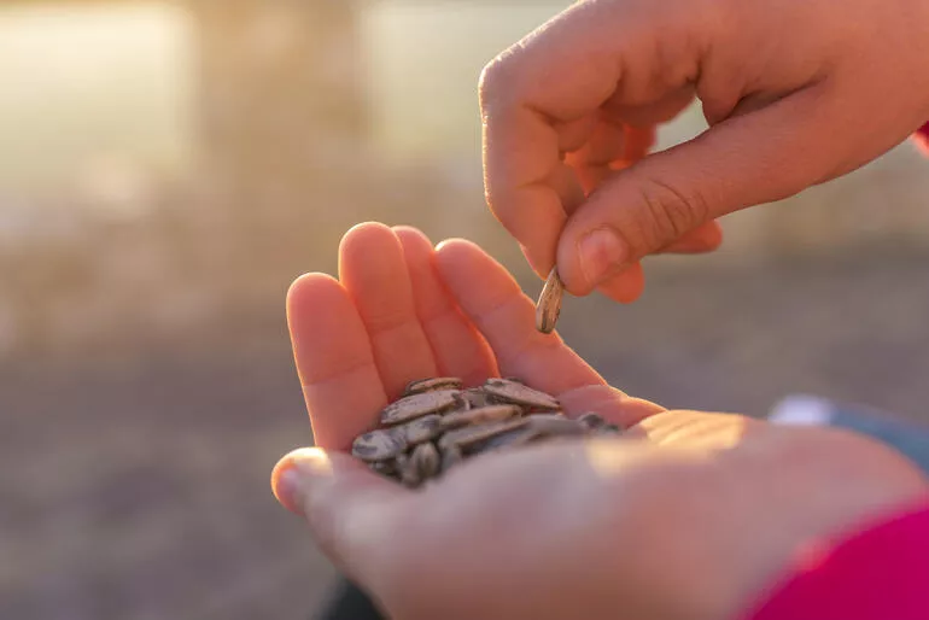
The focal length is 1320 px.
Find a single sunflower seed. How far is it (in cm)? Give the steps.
Location: (549, 303)
Edge pixels: (543, 333), (556, 265)
Size in pixels = sqrt((556 - 543)^2 + (333 - 265)^2) = 69 px
Real size: about 1.4 cm
Distance from the camera = focal length * real size / size in pixels = 1320 * 1.4 / 69 = 26.8 cm
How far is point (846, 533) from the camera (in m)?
0.19
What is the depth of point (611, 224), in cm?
25.9
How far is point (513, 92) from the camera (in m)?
0.26
